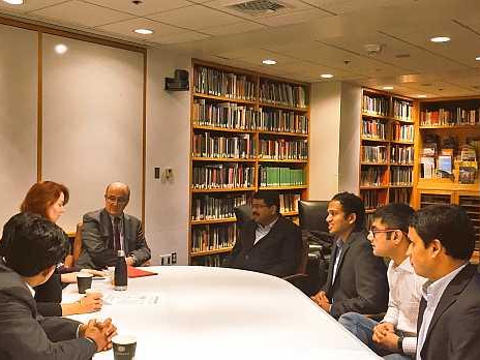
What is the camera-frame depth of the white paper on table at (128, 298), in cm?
280.4
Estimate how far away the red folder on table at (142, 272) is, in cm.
345.1
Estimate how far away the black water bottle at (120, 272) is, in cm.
297.7
